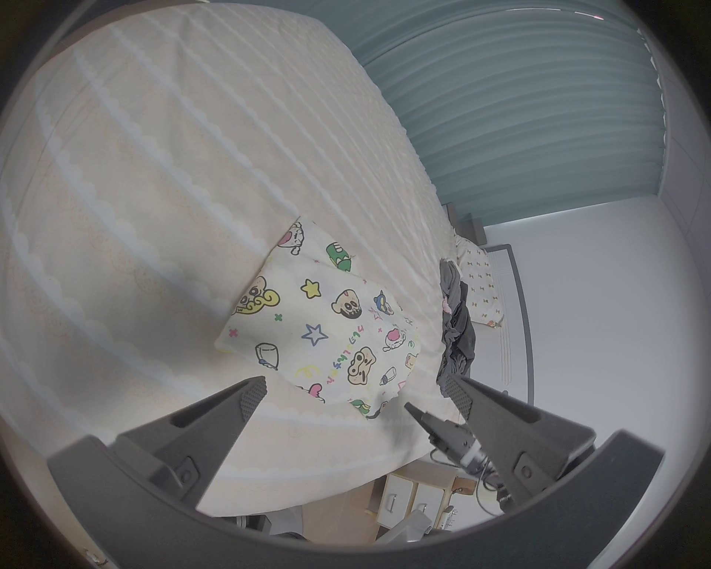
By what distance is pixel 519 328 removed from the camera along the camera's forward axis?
41.48 inches

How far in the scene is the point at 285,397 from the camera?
18.8 cm

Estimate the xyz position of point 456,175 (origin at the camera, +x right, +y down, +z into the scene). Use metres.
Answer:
(0.817, -0.874, 1.294)

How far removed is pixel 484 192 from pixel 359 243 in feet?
5.38

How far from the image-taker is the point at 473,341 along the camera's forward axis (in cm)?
76.5

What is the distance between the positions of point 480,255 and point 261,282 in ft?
5.26

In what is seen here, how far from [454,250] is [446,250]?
0.787 ft

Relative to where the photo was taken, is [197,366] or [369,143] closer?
[197,366]

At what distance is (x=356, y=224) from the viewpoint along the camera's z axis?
357 mm

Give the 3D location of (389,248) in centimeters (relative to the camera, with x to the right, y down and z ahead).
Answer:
(8.4, -8.5, 44.9)

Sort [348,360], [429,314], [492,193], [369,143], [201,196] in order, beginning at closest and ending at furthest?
[201,196] < [348,360] < [369,143] < [429,314] < [492,193]

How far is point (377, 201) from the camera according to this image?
443 mm

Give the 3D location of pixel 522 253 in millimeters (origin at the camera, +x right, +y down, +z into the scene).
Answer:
(1422, -263, 1293)

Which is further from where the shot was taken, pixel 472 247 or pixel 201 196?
pixel 472 247

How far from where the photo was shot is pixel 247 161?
0.19 m

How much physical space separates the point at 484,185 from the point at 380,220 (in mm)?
1482

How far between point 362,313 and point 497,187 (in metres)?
1.77

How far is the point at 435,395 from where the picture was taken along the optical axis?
589 mm

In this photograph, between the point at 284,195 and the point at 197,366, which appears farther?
the point at 284,195

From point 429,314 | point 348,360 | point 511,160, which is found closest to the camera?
point 348,360

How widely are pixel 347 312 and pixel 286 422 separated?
0.481 ft

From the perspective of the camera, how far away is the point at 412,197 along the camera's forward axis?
67.7 cm

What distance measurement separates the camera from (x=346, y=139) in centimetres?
38.2
